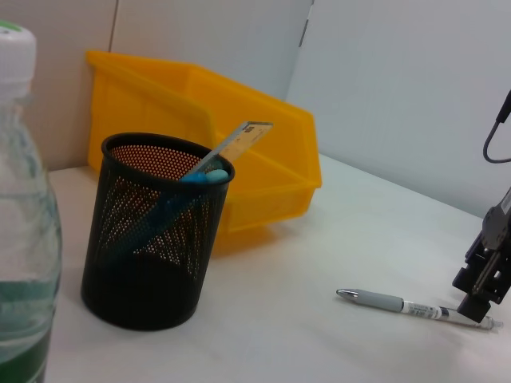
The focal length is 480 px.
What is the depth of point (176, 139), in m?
0.340
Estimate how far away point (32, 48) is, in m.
0.137
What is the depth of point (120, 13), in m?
0.491
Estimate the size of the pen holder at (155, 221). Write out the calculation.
True span ≈ 13.0 cm
Opposite edges: (143, 329), (171, 137)
Apparent span = √((171 − 143)² + (329 − 137)²) = 194 px
